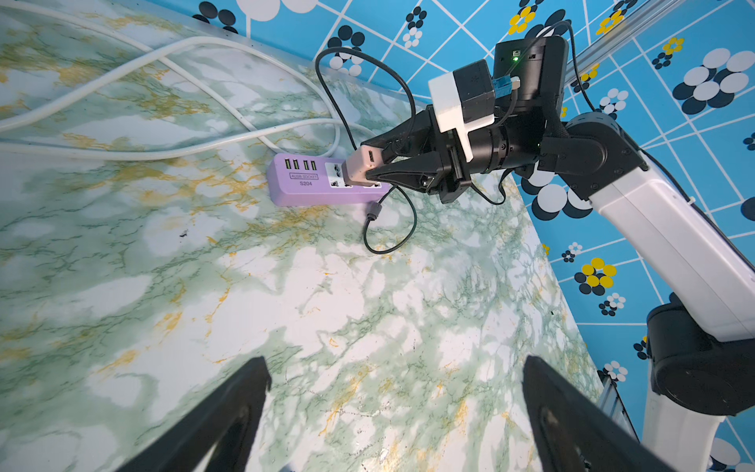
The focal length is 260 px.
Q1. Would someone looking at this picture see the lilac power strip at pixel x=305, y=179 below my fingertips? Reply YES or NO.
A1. NO

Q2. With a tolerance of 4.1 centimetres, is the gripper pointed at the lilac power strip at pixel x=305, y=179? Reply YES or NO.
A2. NO

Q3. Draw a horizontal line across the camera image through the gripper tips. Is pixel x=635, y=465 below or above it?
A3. below

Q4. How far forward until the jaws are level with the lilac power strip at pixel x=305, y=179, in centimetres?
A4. 24 centimetres

